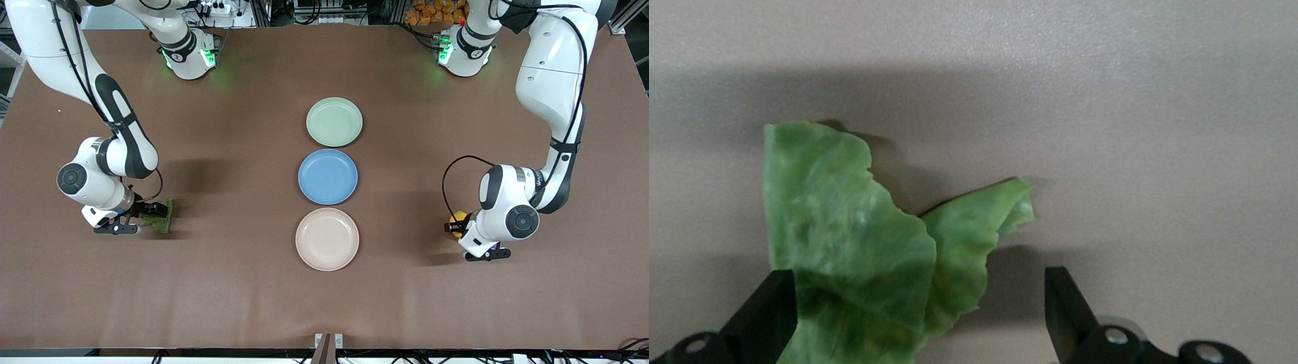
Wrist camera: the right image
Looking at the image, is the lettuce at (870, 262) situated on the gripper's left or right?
left
